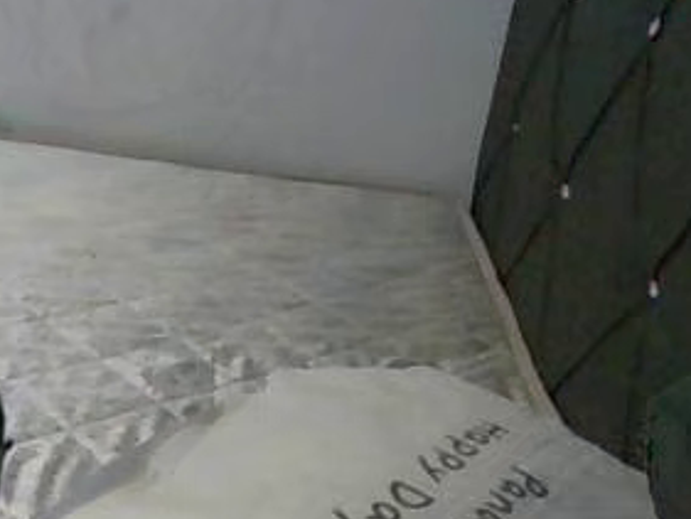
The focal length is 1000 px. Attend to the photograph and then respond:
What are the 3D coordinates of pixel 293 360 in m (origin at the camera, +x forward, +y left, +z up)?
(0.935, 0.049, -0.095)

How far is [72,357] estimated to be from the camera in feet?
2.857

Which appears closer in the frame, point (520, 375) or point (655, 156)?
point (655, 156)

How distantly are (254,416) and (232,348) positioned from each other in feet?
1.079

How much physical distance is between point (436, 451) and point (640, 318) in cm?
29.9

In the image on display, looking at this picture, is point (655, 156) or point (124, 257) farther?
point (124, 257)

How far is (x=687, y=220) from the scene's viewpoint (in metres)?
0.722

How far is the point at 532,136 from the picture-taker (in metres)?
1.145

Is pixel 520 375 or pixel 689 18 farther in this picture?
pixel 520 375

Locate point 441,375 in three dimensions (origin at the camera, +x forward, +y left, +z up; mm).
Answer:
(650, -61, -75)

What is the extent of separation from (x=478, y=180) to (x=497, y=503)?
0.899 m

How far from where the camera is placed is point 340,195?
53.83 inches

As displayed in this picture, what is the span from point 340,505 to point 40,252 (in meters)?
0.695

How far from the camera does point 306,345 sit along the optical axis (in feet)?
3.177

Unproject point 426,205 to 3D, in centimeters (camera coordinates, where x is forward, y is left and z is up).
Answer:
(138.1, -10.7, 7.1)

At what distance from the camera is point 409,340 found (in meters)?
1.009

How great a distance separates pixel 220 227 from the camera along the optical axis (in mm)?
1208

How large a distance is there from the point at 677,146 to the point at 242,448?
411 millimetres

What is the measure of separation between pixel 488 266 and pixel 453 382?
0.579 meters

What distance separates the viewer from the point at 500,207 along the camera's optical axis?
1.225 meters

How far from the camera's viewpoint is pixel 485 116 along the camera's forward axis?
139.8 cm
